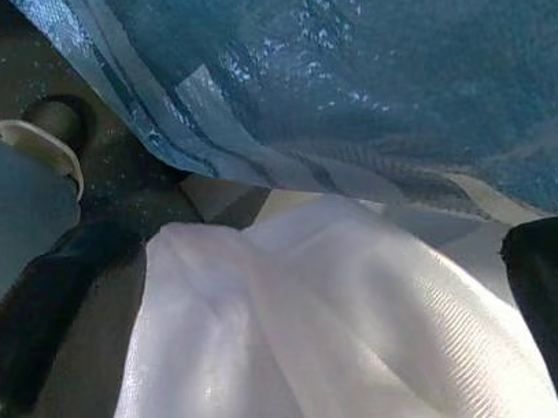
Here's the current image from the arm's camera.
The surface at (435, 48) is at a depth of 0.120 metres.
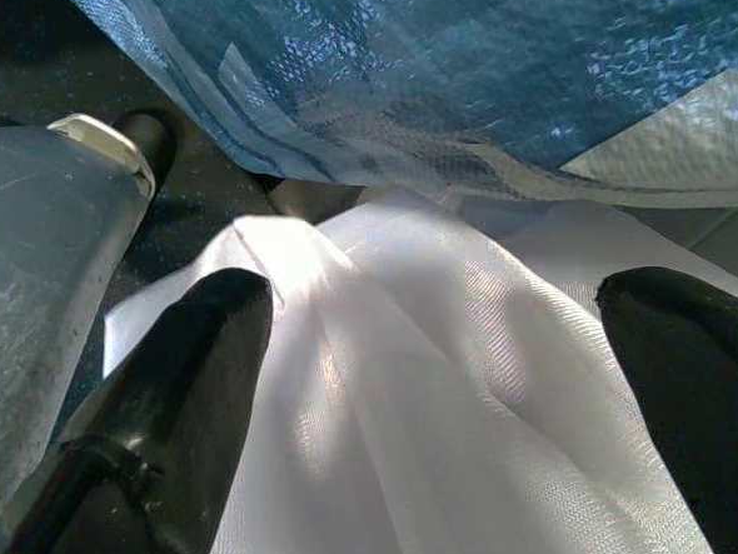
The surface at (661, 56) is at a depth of 0.089 metres.
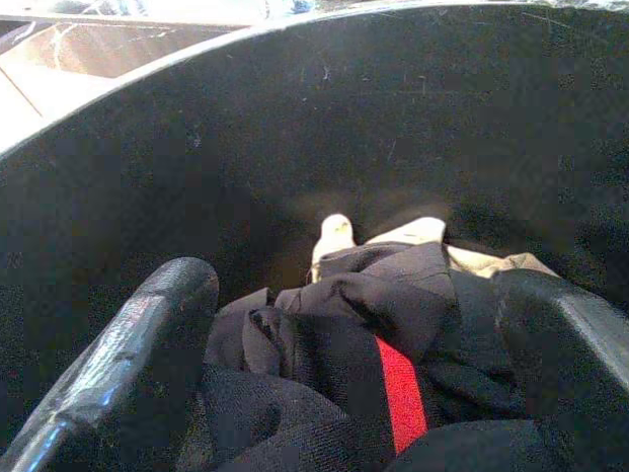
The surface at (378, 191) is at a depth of 0.251 metres.
